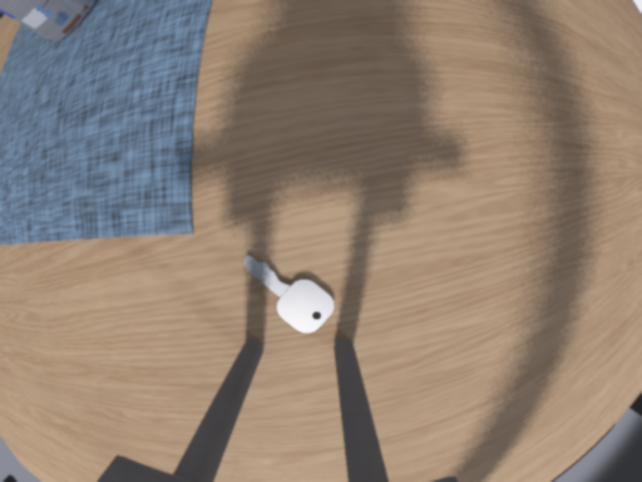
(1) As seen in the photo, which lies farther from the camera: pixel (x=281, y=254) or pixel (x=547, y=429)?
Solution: Pixel (x=547, y=429)
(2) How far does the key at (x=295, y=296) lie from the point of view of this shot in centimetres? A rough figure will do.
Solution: 10 cm
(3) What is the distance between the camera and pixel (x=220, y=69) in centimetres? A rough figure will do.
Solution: 9 cm
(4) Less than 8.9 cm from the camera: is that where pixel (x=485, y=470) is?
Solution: Nope
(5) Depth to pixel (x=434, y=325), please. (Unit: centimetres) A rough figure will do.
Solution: 11 cm
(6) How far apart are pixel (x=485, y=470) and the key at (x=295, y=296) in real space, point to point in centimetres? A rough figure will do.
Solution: 22 cm
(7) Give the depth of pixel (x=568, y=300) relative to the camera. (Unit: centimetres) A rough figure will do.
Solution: 11 cm
